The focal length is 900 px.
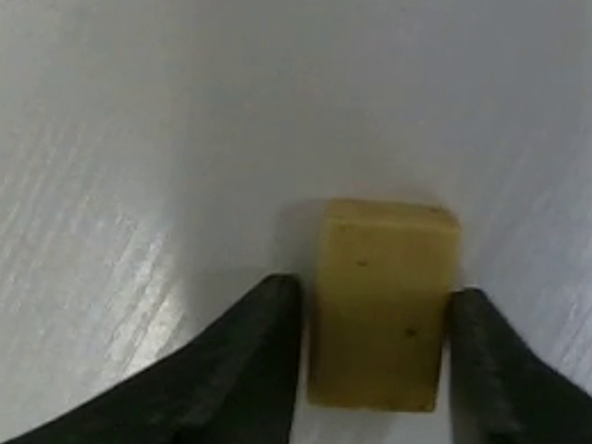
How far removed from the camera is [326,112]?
144 mm

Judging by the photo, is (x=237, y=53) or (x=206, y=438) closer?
(x=206, y=438)

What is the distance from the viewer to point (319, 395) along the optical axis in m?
0.147

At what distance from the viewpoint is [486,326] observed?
0.115 metres

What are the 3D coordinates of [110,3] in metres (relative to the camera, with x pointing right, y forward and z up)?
(-0.028, 0.140, 0.034)

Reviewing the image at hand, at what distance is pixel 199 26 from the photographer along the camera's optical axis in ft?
0.462

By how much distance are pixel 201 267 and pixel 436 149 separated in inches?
1.72

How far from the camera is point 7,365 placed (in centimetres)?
15.9

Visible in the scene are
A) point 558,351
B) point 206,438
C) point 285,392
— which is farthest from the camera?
point 558,351

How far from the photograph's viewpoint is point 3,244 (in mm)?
153

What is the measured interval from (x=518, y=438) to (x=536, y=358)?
2.4 cm

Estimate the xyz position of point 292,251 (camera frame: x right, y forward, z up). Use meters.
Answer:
(0.000, 0.151, -0.005)

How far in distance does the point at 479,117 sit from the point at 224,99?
4.1 centimetres

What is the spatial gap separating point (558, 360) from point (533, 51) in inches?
2.17

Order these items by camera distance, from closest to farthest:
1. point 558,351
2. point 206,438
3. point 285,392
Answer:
point 206,438 < point 285,392 < point 558,351

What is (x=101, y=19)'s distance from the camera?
141 millimetres

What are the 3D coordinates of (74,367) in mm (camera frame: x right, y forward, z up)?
(-37, 159, -25)

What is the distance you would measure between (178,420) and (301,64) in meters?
0.070

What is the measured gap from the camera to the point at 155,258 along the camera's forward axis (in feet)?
0.500

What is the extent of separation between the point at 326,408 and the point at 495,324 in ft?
0.170

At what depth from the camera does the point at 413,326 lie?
14.2 cm

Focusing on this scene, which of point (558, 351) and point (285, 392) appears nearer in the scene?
point (285, 392)
